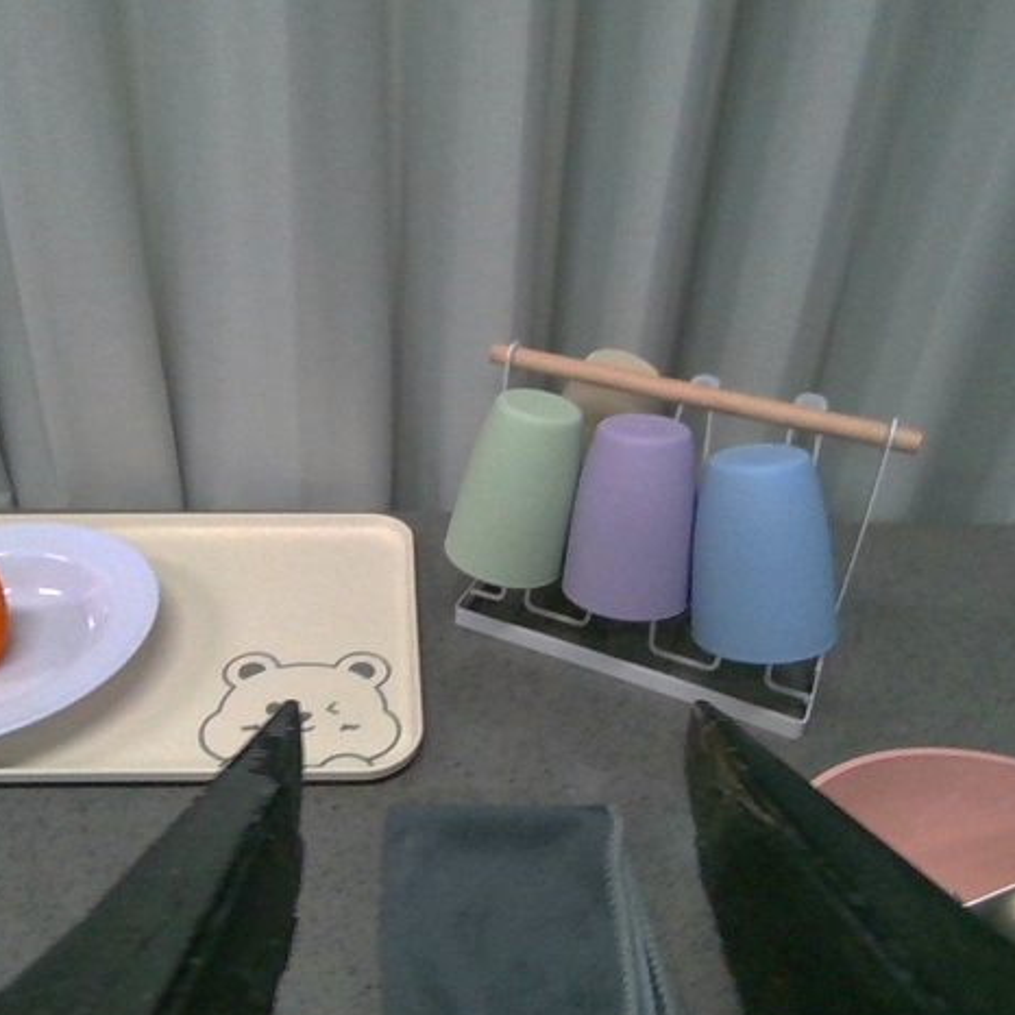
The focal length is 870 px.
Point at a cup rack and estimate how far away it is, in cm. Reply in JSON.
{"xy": [658, 658], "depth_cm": 56.7}
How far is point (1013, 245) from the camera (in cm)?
64.0
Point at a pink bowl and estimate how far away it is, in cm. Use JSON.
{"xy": [983, 822], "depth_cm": 37.4}
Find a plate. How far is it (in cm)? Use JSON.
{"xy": [83, 593], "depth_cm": 62.0}
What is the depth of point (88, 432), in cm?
69.0
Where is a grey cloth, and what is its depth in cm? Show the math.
Position in the image: (515, 920)
Opposite edges: (382, 923), (645, 923)
Apparent size = 645 - 382 = 263 px
Real size: about 12.0 cm
Distance = focal length * real size / apparent size = 870 * 12.0 / 263 = 39.7 cm
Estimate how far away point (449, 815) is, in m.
0.44
